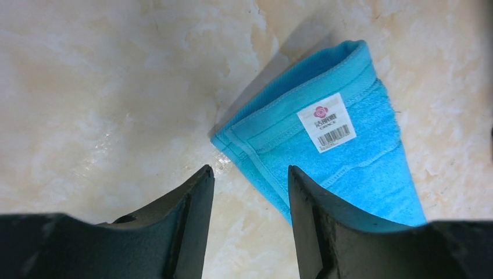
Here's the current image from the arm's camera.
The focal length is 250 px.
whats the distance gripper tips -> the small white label 0.065 metres
